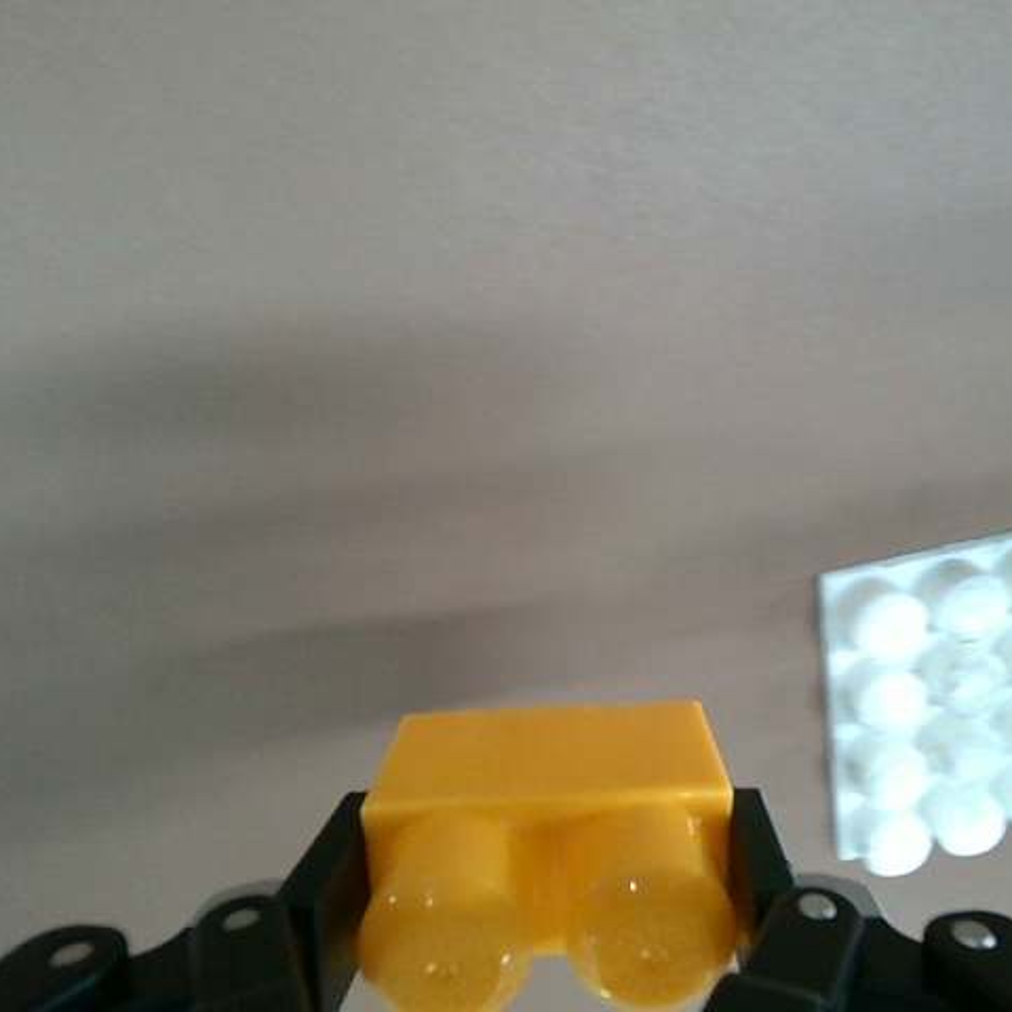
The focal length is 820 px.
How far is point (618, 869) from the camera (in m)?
0.12
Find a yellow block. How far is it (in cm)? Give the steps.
Position in the image: (561, 827)
Edges: (369, 861), (726, 853)
Apparent span = √((726 - 369)² + (861 - 853)²) = 357 px
True span ≈ 6.0 cm
Depth = focal length × true span / apparent span = 820 × 6.0 / 357 = 13.8 cm
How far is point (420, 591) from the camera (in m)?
0.27
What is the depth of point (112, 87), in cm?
21.1
